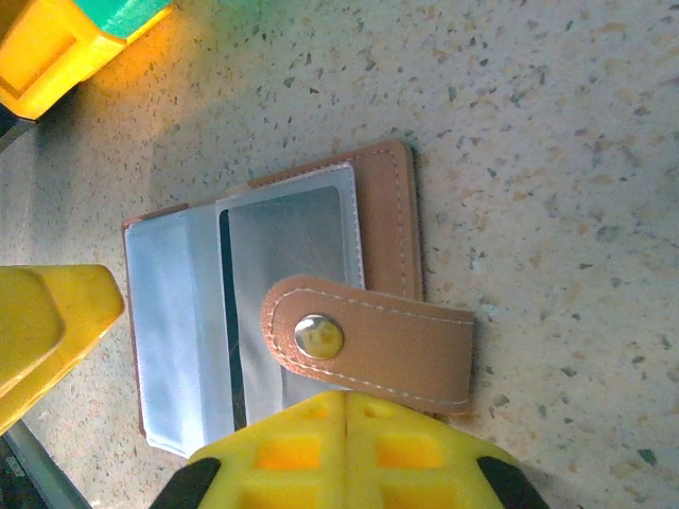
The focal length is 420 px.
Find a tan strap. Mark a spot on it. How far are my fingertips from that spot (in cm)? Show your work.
Where the fingertips would meet: at (347, 413), depth ≈ 9.3 cm
Tan strap: at (404, 354), depth ≈ 8.1 cm
Ahead = object depth - fingertip depth = 8.1 - 9.3 = -1.2 cm
Right of the fingertips ≈ 1.1 cm
Down from the fingertips ≈ -1.6 cm
Total distance = sqrt(ahead^2 + right^2 + down^2) = sqrt((-1.2)^2 + 1.1^2 + (-1.6)^2) = 2.3 cm
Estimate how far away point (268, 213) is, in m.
0.121
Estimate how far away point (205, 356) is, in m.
0.149
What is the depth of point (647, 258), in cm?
7.1
